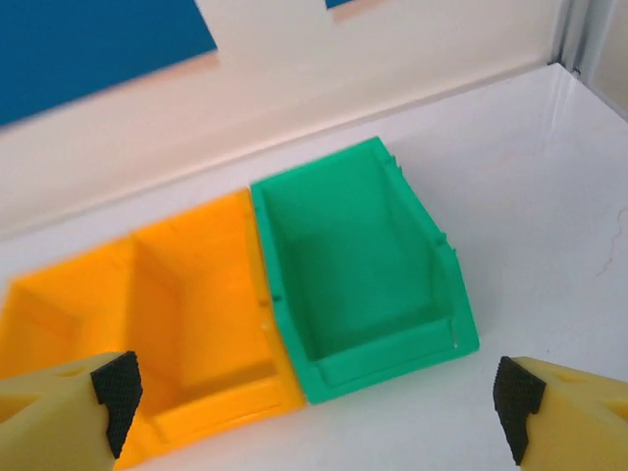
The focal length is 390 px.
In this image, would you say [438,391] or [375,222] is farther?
[375,222]

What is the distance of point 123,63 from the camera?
0.42 metres

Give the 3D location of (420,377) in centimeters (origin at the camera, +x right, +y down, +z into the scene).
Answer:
(7.9, 10.4, 28.1)

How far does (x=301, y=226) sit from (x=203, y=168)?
22.4 centimetres

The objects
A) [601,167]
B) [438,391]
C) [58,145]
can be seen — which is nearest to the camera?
[438,391]

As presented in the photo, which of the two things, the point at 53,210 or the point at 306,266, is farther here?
the point at 53,210

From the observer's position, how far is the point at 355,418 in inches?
10.90

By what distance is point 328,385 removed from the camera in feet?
0.85

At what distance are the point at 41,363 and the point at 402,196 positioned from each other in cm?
34.5

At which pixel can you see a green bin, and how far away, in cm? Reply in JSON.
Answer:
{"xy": [358, 264], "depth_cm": 35.1}

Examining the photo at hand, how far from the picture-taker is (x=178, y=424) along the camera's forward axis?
0.27 meters

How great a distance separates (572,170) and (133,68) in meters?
0.46

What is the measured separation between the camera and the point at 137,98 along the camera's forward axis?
45.0 cm

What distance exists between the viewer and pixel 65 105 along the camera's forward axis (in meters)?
0.44

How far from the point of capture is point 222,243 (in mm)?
367

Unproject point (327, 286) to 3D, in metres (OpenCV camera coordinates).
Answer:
(0.014, 0.045, 0.346)

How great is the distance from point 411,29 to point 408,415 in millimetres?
399

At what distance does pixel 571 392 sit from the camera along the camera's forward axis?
7.1 cm
